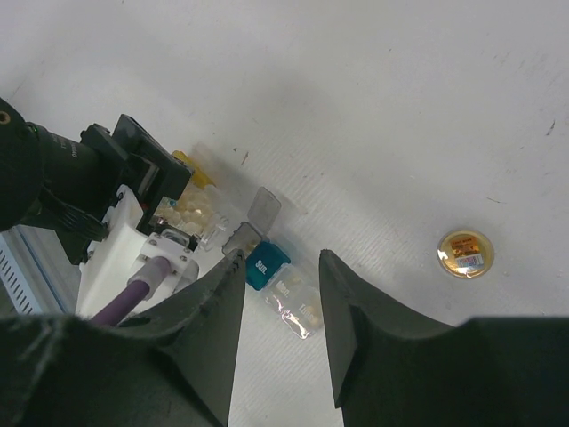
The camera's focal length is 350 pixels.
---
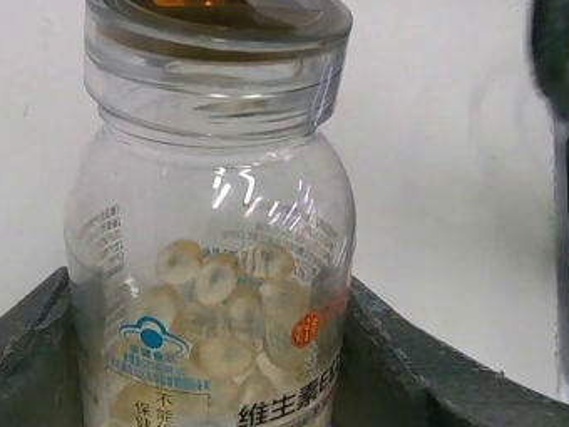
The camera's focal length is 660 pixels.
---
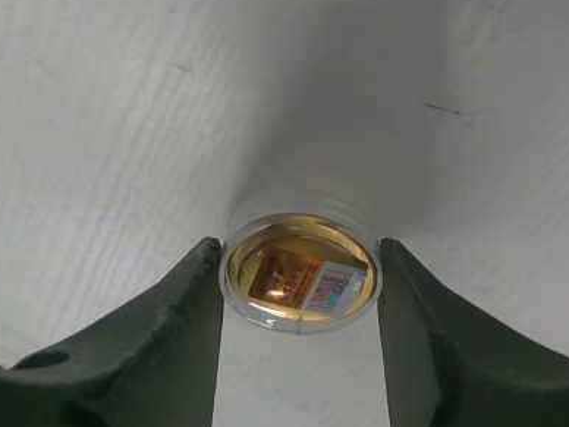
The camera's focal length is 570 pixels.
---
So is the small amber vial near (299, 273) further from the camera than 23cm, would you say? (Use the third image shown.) Nope.
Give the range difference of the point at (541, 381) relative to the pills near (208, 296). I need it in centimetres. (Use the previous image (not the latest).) 26.3cm.
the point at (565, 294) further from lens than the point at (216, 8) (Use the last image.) Yep.
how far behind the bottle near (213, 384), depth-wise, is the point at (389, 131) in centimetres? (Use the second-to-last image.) 35.6cm.
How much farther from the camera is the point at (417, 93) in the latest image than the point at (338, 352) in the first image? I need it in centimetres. 3.7cm.
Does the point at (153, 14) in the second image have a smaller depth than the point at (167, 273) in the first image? Yep.
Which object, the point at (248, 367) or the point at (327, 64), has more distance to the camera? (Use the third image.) The point at (248, 367).
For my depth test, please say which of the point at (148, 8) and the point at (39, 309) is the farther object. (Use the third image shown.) The point at (39, 309).
